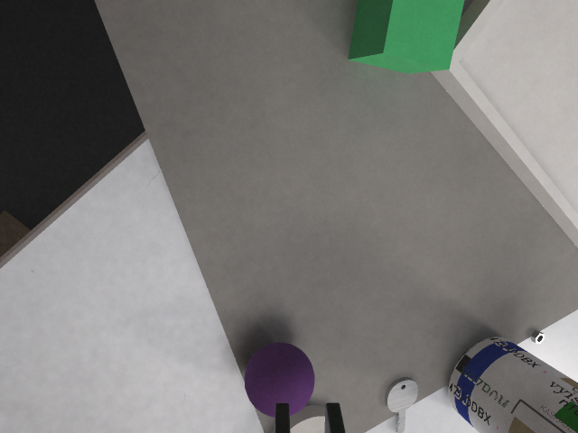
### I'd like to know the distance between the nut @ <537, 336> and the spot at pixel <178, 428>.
30.3 centimeters

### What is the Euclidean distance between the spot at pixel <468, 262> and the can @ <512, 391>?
9.3 centimeters

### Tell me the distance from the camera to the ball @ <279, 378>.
23.5 centimeters

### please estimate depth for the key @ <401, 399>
32.3 centimeters

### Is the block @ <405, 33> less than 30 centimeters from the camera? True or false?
True

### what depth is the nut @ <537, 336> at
36.2 centimeters

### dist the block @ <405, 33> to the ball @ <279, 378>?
19.6 centimeters

